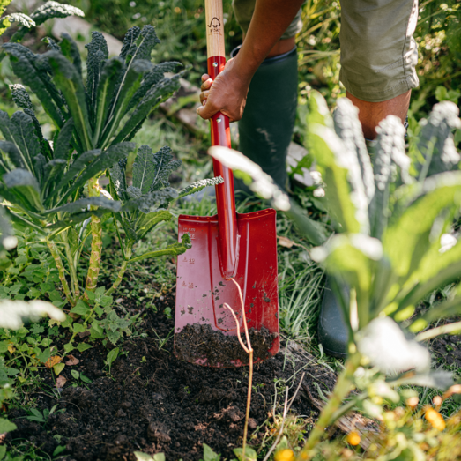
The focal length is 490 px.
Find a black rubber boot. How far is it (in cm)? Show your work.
Location: (270, 115)
Edges: (247, 189), (278, 55)
Size in pixels = √((278 − 247)² + (189 − 55)²) = 138 px
True size ≈ 31.5 cm
Distance from the camera = focal length × true size / size in pixels = 490 × 31.5 / 138 = 111.8 cm
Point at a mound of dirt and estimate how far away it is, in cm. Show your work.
Location: (155, 401)
Edges: (10, 417), (330, 385)
Size in pixels = √((330 − 10)² + (417 − 385)²) = 322 px
True size ≈ 49.4 cm
Distance from the camera = focal length × true size / size in pixels = 490 × 49.4 / 322 = 75.2 cm
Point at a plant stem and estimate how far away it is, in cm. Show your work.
Location: (94, 241)
Edges: (86, 297), (95, 178)
Size in pixels = √((95 − 86)² + (297 − 178)²) = 119 px
True size ≈ 19.2 cm
Distance from the camera = focal length × true size / size in pixels = 490 × 19.2 / 119 = 79.1 cm
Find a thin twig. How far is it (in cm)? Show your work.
Location: (250, 375)
Edges: (231, 278), (243, 459)
Size in pixels = √((243 − 231)² + (459 − 278)²) = 181 px
True size ≈ 27.2 cm
Distance from the camera = focal length × true size / size in pixels = 490 × 27.2 / 181 = 73.6 cm
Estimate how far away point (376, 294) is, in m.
0.553
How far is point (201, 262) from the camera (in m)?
0.889
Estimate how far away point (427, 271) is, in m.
0.524
